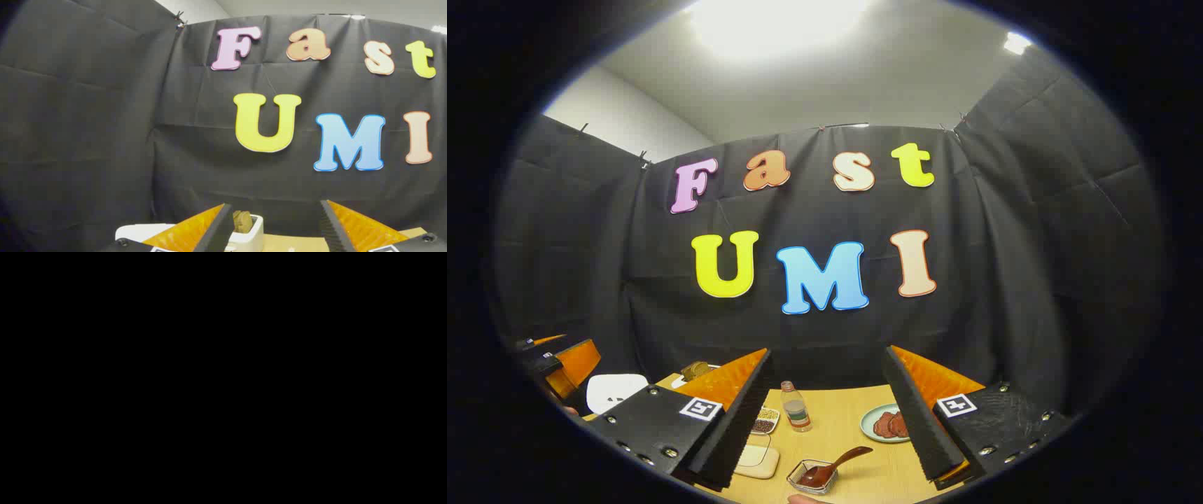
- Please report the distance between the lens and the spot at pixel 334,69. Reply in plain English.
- I'd say 875 mm.
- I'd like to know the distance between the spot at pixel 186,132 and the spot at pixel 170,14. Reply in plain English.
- About 1043 mm, straight-line.
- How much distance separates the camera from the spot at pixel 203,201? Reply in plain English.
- 1070 mm or so.
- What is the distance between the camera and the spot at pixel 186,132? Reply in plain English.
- Estimated at 1162 mm.
